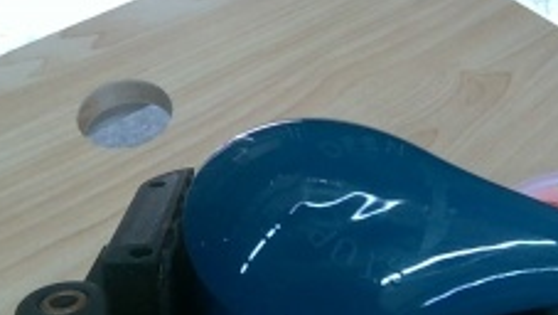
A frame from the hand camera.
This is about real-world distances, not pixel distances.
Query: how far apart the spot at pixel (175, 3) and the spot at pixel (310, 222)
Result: 299 mm.
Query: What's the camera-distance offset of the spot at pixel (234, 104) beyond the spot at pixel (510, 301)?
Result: 218 mm.
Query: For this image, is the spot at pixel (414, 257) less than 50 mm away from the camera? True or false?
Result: False.
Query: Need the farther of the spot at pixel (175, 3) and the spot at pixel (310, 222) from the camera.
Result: The spot at pixel (175, 3).
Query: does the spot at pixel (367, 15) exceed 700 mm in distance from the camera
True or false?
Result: False.
